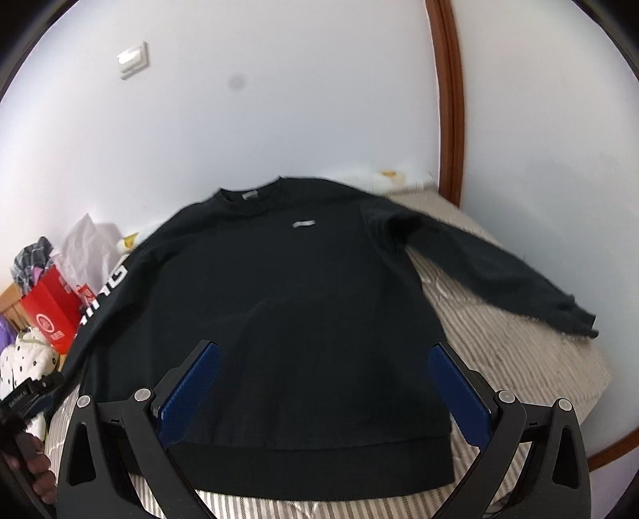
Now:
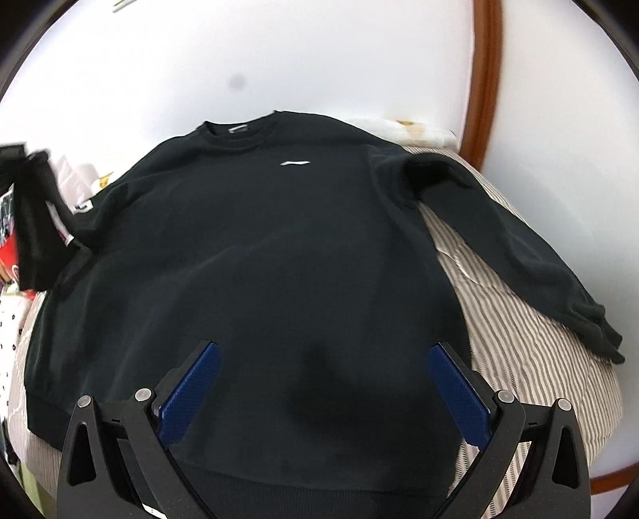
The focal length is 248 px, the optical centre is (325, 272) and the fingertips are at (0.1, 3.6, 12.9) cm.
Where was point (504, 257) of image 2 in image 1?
[472, 276]
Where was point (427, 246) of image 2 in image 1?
[413, 281]
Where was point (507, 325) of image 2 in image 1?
[480, 325]
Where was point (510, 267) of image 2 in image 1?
[479, 283]
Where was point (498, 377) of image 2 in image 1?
[476, 362]
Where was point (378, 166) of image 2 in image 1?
[370, 221]
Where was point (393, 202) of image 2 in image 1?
[384, 250]
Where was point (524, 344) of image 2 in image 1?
[496, 337]
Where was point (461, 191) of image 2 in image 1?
[434, 234]
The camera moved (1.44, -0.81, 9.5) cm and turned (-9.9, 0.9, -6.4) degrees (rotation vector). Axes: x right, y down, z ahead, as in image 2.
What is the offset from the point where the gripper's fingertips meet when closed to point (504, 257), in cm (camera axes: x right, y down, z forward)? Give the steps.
Match in image 1: (472, 276)
Lens distortion: too large to triangulate
Depth: about 20.8 cm
Right of the camera: about 18.6 cm
Down from the camera: about -1.6 cm
Offset = (right, down, depth) - fingertips = (18.6, -1.6, 20.8) - (0.1, 3.6, 12.9) = (18.5, -5.2, 7.9) cm
If I closed now, would that point be between the fingertips? no
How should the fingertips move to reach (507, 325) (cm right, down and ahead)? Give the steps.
Match in image 1: (480, 325)
Lens distortion: too large to triangulate
Depth: about 19.2 cm
Right of the camera: about 17.9 cm
Down from the camera: about 5.2 cm
Offset = (right, down, depth) - fingertips = (17.9, 5.2, 19.2) - (0.1, 3.6, 12.9) = (17.8, 1.6, 6.3) cm
If I closed now, would that point be between the fingertips? no
